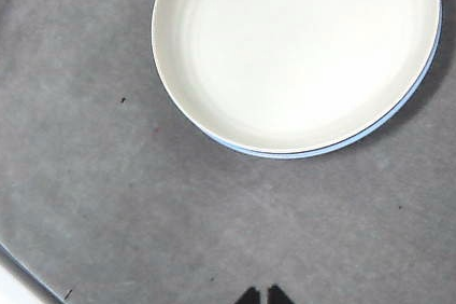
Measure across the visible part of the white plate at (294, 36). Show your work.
True size ≈ 20.2 cm
Edges: (153, 42), (436, 42)
Size in pixels = 436 - 153 = 283 px
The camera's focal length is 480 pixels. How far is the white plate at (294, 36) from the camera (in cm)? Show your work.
Distance = focal length × true size / size in pixels = 480 × 20.2 / 283 = 34.3 cm
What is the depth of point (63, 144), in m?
0.400
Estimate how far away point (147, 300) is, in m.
0.348
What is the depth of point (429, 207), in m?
0.314
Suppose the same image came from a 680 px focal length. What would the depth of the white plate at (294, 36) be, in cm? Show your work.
Distance = focal length × true size / size in pixels = 680 × 20.2 / 283 = 48.5 cm
